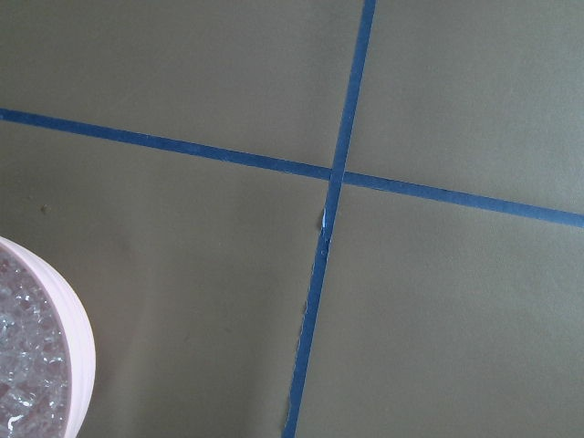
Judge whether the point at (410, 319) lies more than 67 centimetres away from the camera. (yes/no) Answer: no
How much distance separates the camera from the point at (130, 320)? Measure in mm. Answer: ~341 millimetres
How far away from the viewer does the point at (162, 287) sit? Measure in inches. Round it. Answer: ~13 inches
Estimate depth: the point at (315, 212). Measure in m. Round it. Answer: ~0.35 metres
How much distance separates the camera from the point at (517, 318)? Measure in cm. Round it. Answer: ~34 centimetres
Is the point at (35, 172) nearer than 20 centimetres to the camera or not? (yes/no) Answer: no
